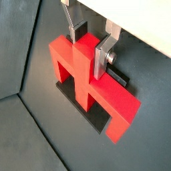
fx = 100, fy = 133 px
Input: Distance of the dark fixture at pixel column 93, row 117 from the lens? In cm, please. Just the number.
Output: 19.8
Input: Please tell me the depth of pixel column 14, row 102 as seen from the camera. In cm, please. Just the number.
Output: 35.2
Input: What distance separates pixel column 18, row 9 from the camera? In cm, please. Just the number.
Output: 26.6
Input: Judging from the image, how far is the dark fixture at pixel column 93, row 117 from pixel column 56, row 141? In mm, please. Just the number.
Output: 156
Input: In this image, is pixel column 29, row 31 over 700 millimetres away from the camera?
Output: No
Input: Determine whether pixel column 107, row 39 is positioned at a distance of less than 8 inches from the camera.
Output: Yes
